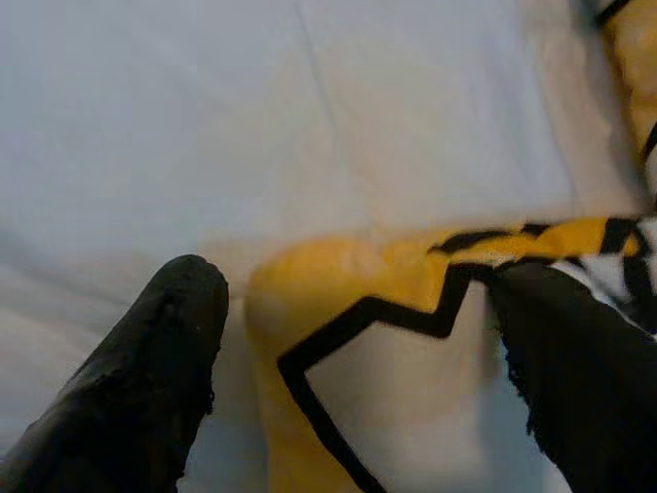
Which is the more distant of the spot at x=459, y=304 and the spot at x=374, y=201?
The spot at x=374, y=201
Depth to the spot at x=134, y=130, please.
11.2 cm
How much greater is the camera distance to the spot at x=636, y=55 than to the spot at x=127, y=95?
5.7 cm
